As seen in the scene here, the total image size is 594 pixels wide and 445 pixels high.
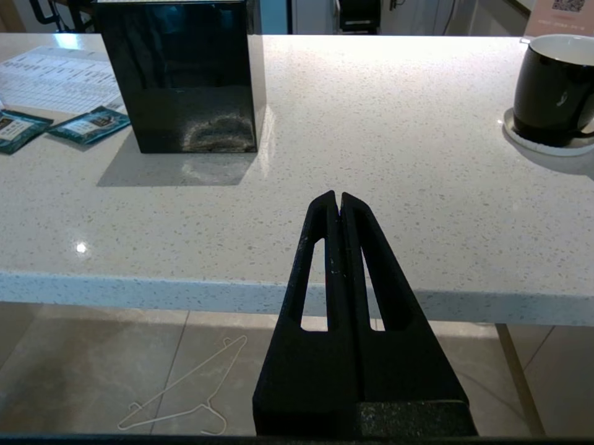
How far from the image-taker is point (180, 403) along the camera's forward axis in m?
1.156

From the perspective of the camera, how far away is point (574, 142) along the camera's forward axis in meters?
0.423

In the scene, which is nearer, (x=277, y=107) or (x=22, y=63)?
(x=277, y=107)

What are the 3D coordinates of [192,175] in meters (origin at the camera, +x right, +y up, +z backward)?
(-0.112, 0.050, -0.427)

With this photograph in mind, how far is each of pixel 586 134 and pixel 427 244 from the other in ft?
0.781

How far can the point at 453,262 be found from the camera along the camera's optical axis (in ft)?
1.068

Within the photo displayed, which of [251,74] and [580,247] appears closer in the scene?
[580,247]

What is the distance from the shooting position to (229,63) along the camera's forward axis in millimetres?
390

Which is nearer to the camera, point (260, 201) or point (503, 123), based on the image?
point (260, 201)

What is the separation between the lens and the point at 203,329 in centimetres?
132.3

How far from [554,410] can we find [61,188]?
1.184 metres

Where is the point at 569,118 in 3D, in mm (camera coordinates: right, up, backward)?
(285, 109, -410)

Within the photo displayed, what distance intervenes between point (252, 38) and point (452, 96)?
30.0cm

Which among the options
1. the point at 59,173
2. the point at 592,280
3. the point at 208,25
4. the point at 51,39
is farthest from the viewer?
the point at 51,39

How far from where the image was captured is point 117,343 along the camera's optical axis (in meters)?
1.292

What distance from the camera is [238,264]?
334mm

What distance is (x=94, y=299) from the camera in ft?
1.157

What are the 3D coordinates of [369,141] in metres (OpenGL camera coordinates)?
(0.085, 0.096, -0.470)

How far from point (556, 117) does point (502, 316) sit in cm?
23.8

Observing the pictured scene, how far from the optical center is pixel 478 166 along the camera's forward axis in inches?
16.72

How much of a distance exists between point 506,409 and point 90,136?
4.023 feet

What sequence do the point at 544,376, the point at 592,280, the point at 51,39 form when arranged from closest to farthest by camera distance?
the point at 592,280
the point at 51,39
the point at 544,376
